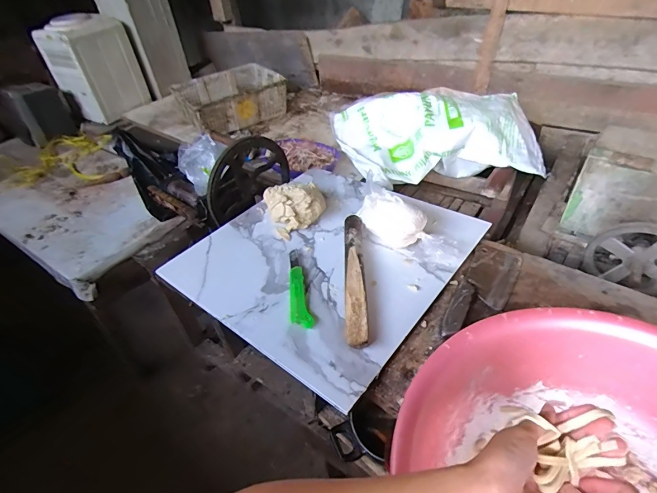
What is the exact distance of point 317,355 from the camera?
58.5 centimetres

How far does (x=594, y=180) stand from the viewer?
881 millimetres

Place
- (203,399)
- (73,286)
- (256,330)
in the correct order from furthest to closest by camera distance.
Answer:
1. (203,399)
2. (73,286)
3. (256,330)

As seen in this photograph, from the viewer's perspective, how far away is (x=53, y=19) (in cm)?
172.7

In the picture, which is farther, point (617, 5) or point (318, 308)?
point (617, 5)

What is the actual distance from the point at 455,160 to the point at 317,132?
0.69m

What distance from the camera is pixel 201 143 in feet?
3.26

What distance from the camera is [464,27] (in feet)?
4.95

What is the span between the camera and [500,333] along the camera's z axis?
46.3 cm

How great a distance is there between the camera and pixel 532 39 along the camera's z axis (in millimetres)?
1435

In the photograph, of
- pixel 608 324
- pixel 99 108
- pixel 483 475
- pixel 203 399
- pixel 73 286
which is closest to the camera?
pixel 483 475

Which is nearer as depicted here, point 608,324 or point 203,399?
point 608,324

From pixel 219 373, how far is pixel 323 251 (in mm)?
985

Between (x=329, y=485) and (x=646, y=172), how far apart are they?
947 millimetres

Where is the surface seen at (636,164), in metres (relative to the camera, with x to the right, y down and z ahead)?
(0.669, -0.178, 0.817)

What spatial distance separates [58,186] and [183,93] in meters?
0.70

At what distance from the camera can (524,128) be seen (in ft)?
4.14

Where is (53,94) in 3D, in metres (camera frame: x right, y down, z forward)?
(-1.375, -0.761, 1.877)

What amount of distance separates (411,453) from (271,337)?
0.30 meters

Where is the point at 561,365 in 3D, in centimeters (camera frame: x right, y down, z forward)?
(29.6, 15.1, 47.6)

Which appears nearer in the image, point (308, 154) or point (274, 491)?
point (274, 491)

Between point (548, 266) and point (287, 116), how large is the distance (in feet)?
4.78

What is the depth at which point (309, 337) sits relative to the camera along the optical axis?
0.61 m
